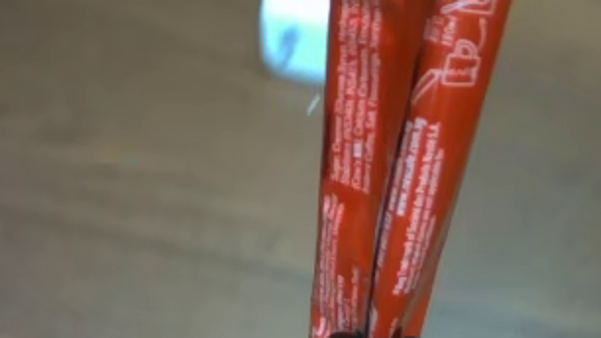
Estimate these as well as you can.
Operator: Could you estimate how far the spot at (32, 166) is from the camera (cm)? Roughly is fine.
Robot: 40
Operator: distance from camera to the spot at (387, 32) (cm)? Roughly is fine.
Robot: 8
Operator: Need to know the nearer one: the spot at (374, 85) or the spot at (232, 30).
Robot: spot at (374, 85)
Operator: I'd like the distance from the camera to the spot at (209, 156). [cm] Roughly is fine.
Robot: 40
